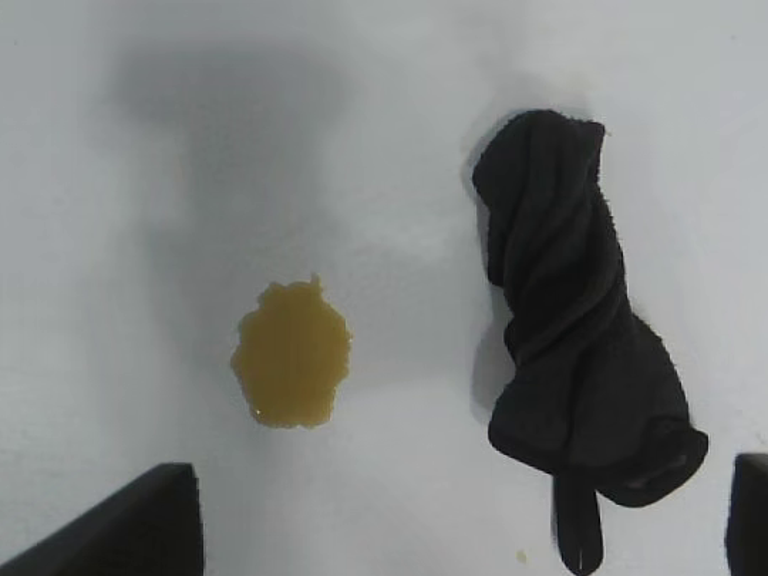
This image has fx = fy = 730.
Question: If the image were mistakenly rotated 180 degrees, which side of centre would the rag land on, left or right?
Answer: Left.

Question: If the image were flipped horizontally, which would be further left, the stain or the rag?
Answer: The rag.

